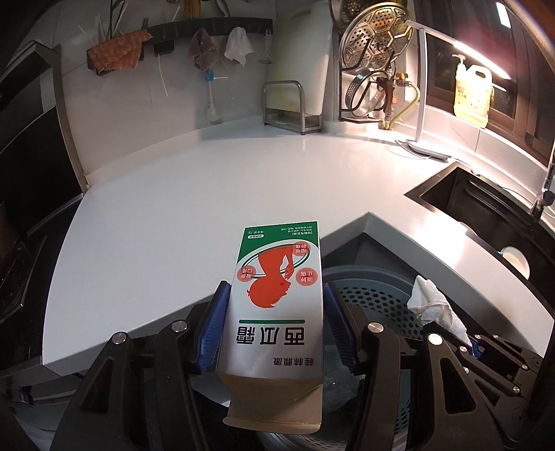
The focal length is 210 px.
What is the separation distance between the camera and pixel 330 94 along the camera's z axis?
528mm

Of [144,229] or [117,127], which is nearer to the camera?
[144,229]

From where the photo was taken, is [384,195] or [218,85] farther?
[218,85]

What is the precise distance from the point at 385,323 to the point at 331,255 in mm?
170

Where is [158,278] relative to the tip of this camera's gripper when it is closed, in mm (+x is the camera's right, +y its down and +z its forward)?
(-129, 15, 70)

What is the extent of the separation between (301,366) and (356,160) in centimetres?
43.4

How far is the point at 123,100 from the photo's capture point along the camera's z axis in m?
0.41

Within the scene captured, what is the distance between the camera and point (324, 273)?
27.8 cm

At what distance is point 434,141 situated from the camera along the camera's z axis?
553mm

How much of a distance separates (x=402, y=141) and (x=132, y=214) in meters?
0.71

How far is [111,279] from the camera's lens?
19.7 centimetres

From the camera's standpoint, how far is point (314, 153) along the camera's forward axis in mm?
453

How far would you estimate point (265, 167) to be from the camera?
0.41 metres

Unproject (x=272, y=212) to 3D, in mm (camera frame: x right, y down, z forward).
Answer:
(-7, -26, 282)

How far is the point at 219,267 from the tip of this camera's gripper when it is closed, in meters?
0.10

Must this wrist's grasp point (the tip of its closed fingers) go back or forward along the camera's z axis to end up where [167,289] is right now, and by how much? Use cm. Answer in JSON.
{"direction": "forward", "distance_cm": 5.9}

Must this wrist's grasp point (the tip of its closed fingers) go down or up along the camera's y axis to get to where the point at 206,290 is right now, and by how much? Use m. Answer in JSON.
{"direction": "down", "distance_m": 0.021}

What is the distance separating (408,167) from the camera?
0.40 metres

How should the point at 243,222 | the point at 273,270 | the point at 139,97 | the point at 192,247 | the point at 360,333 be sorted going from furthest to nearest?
the point at 139,97, the point at 243,222, the point at 192,247, the point at 273,270, the point at 360,333

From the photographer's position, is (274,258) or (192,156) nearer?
(274,258)

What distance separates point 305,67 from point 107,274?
64.6 centimetres

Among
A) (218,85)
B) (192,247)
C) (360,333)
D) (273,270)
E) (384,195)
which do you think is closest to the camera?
(360,333)

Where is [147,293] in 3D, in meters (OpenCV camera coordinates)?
(-0.136, 0.064, 0.185)

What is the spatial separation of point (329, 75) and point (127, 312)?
0.69 m

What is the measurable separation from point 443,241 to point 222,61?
28.88 inches

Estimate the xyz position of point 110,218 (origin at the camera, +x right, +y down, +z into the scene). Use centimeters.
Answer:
(-30.7, -2.5, 30.4)

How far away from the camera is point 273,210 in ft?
0.93
